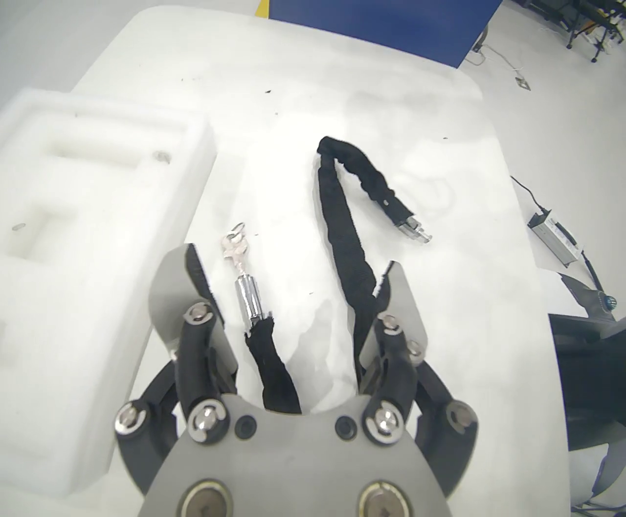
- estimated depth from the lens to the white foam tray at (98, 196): 7.4 inches.
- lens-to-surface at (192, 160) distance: 8.2 inches.
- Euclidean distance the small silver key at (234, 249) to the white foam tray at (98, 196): 4.7 inches.
